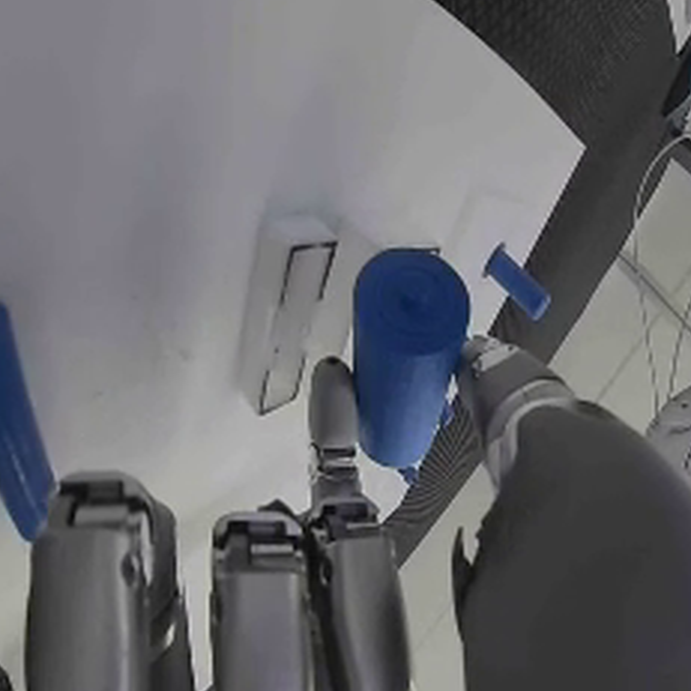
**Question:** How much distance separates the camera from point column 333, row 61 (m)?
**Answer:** 0.105 m from the camera.

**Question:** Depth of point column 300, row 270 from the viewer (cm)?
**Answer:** Estimated at 12.0 cm.

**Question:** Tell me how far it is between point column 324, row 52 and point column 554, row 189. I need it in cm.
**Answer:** It comes to 24.1 cm.

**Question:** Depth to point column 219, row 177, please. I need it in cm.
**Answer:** Looks like 10.0 cm.

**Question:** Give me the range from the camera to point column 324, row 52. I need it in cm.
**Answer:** Maybe 10.1 cm.

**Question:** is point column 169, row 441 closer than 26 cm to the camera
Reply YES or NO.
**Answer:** YES.

